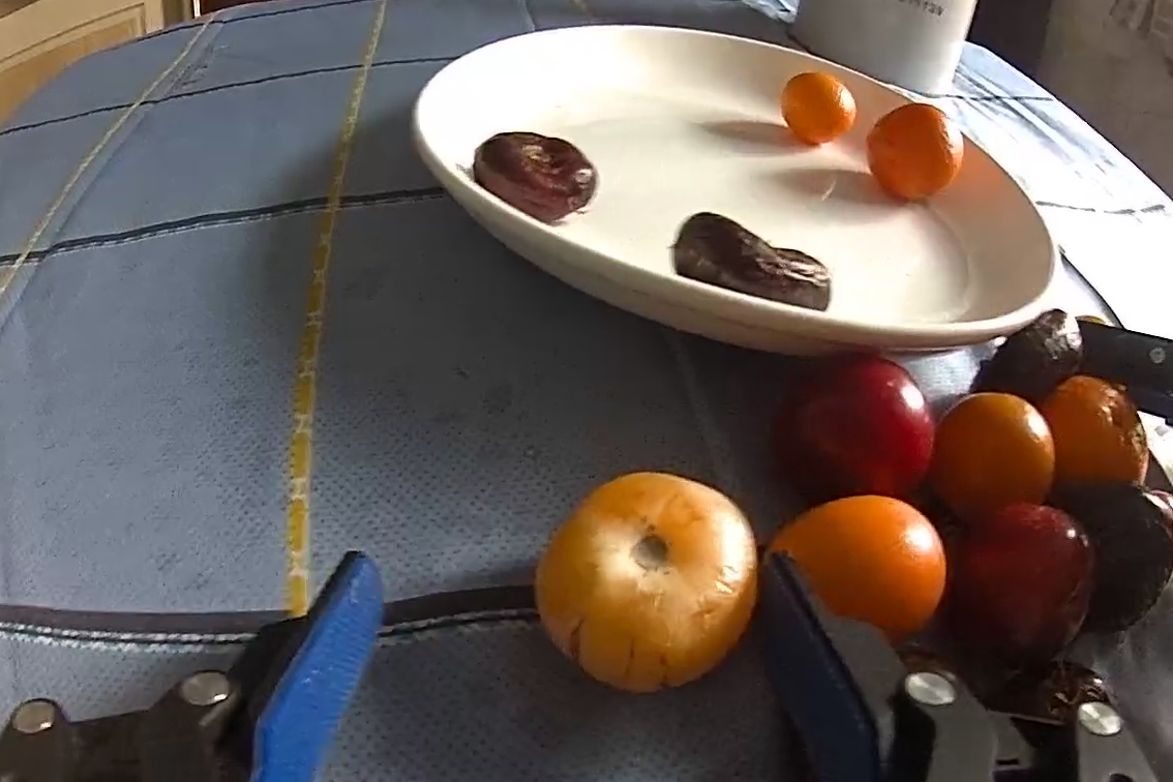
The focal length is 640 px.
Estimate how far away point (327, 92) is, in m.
0.304
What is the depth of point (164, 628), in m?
0.120
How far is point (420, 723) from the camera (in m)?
0.115
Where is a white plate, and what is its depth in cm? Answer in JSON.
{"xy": [674, 115], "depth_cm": 28.6}
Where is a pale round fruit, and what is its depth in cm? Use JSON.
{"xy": [645, 581], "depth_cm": 10.7}
